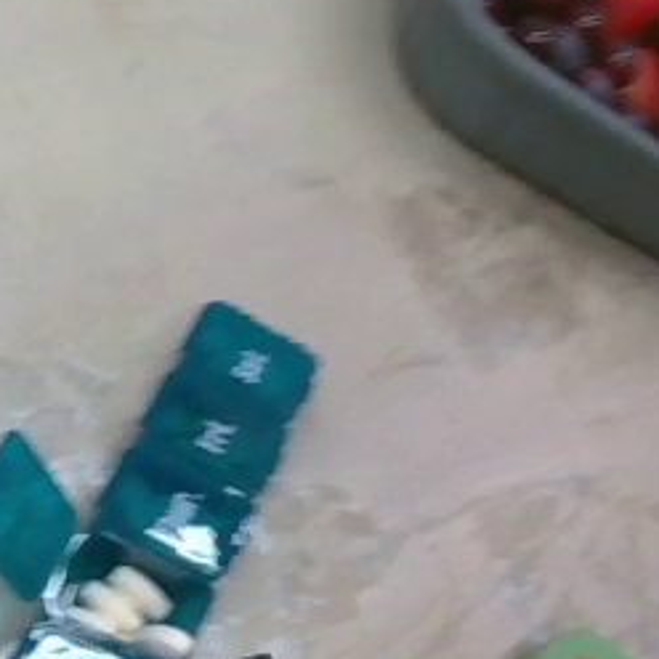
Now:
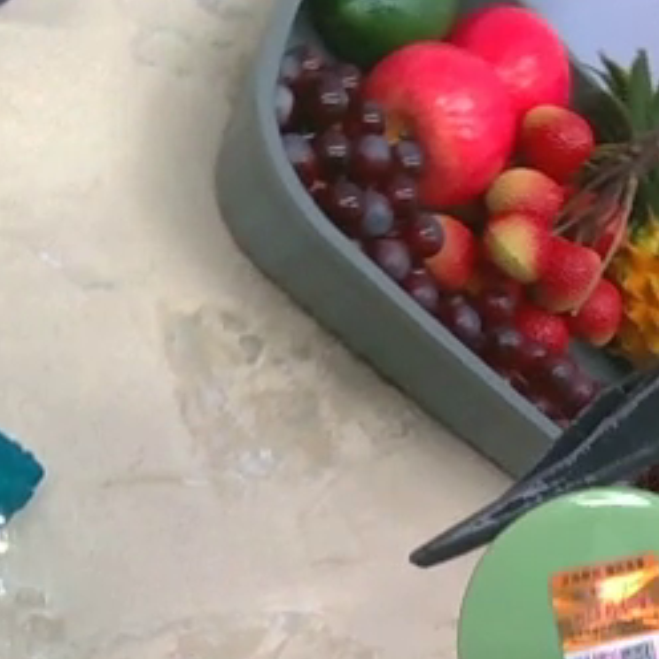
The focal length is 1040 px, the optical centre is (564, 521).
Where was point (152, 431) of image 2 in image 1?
[402, 317]
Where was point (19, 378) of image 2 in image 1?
[269, 284]
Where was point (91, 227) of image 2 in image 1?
[295, 126]
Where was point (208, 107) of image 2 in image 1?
out of view
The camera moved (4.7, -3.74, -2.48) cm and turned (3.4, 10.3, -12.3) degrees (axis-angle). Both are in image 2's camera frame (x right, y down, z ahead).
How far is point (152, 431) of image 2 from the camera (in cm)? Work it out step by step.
Match in image 1: (402, 317)
Lens distortion: small
Without the rotation = (402, 317) rotated by (-3.4, -10.3, 12.3) degrees = (250, 322)
Parallax in y = 322 − 431 = -109 px
Pixels from centre = 322 − 521 = -199 px
Depth = (focal length × move down − pixels from centre × move ahead) / parallax = (1040 × (-3.74) − (-199) × (-2.48)) / (-109) = (-3889.6 − 493.52) / (-109) = -4383.12 / (-109) = 40.2 cm
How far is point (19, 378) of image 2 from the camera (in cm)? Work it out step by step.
Match in image 1: (269, 284)
Lens distortion: small
Without the rotation = (269, 284) rotated by (-3.4, -10.3, 12.3) degrees = (117, 254)
Parallax in y = 254 − 378 = -124 px
Pixels from centre = 254 − 521 = -267 px
Depth = (focal length × move down − pixels from centre × move ahead) / parallax = (1040 × (-3.74) − (-267) × (-2.48)) / (-124) = (-3889.6 − 662.16) / (-124) = -4551.76 / (-124) = 36.7 cm
